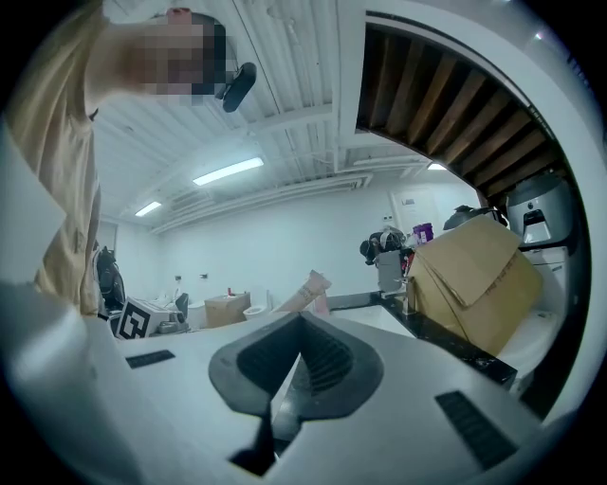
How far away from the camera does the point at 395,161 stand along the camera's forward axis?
2155 mm

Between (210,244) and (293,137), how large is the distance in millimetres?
3134

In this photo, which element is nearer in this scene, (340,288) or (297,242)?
(340,288)

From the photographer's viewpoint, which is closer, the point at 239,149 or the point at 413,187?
the point at 239,149

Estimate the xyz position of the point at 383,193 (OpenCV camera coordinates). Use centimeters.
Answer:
(176.5, -101.3, 278.7)

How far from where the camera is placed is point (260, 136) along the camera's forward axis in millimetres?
1620

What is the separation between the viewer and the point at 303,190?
277.6 cm

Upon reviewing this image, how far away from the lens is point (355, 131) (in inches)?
62.72

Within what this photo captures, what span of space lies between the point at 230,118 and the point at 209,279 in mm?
3465

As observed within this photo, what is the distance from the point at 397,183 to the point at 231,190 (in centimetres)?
379.9

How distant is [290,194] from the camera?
2.97m

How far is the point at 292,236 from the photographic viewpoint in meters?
3.00

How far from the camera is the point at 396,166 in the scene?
2.20m

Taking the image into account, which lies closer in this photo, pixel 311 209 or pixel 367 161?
pixel 367 161

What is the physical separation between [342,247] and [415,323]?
2393 millimetres

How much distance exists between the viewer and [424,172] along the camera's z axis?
2.65 meters

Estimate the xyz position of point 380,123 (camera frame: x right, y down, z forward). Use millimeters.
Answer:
(1021, -1522, 1417)
